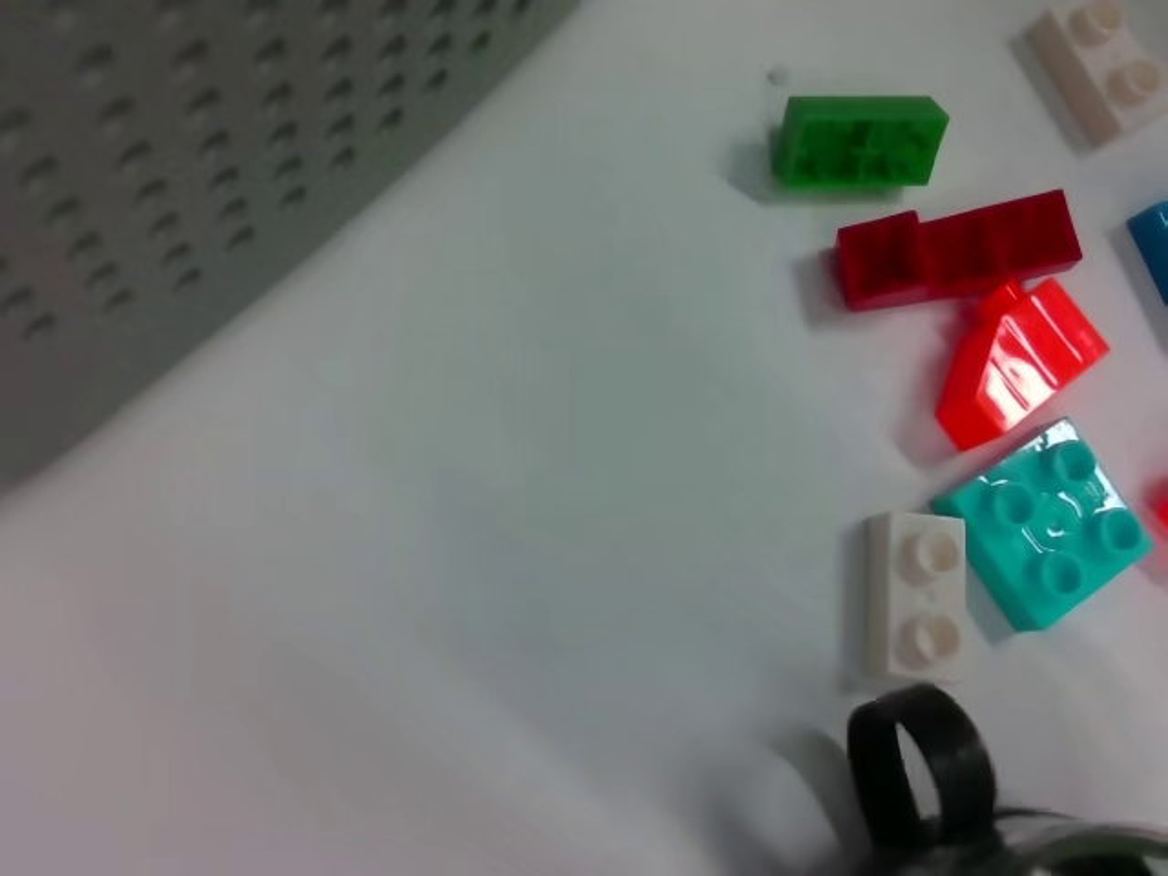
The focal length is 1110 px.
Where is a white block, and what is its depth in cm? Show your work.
Pixel: (913, 594)
Endpoints: (869, 597), (964, 597)
Apparent size = 964 − 869 = 95 px
True size ≈ 1.7 cm
Depth = focal length × true size / apparent size = 1110 × 1.7 / 95 = 19.9 cm
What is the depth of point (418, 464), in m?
0.21
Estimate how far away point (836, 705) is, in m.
0.21
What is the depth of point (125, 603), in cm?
19.6
